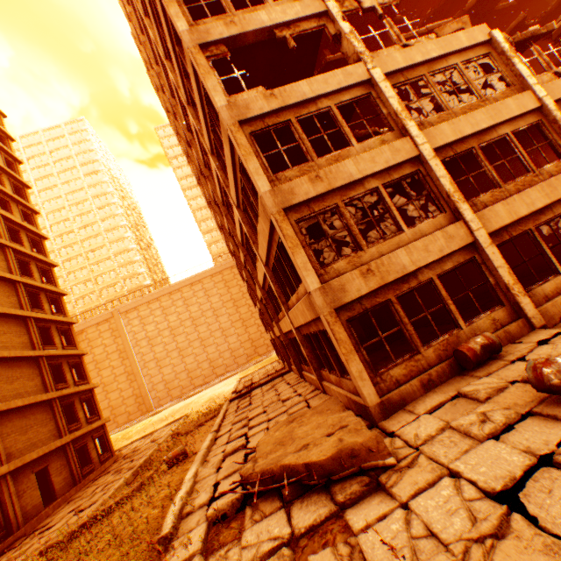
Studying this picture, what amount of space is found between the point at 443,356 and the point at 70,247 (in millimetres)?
73621

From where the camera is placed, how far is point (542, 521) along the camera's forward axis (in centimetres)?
283

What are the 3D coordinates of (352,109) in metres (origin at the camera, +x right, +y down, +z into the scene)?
(2.69, -6.37, 10.42)

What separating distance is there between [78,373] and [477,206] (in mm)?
30171

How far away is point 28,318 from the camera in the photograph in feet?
66.9

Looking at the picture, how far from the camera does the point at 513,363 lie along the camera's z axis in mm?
6207

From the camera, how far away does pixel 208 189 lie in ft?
78.1

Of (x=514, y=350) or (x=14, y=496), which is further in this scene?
(x=14, y=496)

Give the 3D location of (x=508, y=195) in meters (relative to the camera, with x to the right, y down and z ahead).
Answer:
(6.94, -2.57, 8.52)

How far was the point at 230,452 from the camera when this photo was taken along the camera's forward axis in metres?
9.16

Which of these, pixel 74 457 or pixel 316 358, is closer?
pixel 316 358

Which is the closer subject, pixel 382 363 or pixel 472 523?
pixel 472 523

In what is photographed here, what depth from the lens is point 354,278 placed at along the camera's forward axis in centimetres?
734

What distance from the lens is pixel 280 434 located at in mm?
7152

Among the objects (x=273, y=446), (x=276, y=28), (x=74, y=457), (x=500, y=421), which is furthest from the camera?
(x=74, y=457)

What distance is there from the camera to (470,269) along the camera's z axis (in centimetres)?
1622

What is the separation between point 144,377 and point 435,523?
5255 centimetres

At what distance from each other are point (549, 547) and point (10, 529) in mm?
21208

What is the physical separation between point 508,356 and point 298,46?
12.2m

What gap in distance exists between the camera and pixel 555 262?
813cm

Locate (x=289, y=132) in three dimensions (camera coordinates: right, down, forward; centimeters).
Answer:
(33, -529, 1005)

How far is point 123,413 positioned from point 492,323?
177 ft

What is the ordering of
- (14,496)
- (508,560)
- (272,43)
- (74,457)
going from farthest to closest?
(74,457)
(14,496)
(272,43)
(508,560)
